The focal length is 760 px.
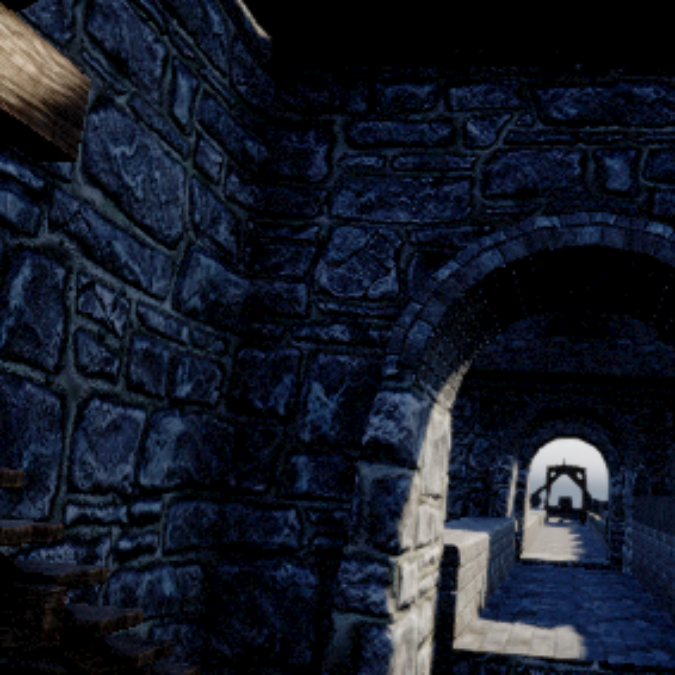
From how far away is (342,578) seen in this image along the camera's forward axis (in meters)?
5.99

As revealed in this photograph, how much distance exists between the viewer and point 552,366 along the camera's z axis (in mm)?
17159

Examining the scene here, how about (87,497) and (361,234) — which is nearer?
(87,497)

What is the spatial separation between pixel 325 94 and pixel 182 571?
4.27 metres

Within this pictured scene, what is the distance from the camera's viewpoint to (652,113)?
6.23m

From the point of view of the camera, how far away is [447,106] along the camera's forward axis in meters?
6.79

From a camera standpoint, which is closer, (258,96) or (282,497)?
(282,497)

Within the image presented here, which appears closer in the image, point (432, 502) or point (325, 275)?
point (325, 275)

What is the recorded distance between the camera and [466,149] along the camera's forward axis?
6.65 metres

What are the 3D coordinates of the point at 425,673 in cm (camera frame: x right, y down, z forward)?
(86, 319, 726)

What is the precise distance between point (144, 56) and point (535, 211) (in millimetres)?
3201

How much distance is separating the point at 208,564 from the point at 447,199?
3.58 metres

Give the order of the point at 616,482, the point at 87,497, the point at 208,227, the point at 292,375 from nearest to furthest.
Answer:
the point at 87,497
the point at 208,227
the point at 292,375
the point at 616,482

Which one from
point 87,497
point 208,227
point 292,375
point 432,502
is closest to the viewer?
point 87,497

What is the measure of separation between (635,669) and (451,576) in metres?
2.04

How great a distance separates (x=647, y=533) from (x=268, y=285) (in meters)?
10.0

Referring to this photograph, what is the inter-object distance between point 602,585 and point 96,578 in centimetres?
1261

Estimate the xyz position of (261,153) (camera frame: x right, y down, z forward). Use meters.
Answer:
(-0.63, -1.63, 6.96)

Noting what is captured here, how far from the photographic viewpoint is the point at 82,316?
4836 millimetres

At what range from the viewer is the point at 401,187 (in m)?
6.75

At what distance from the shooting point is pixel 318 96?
23.5ft

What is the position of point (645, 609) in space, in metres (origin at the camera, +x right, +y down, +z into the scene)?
(4.67, 4.14, 11.01)

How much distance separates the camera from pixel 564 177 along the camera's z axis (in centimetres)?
634
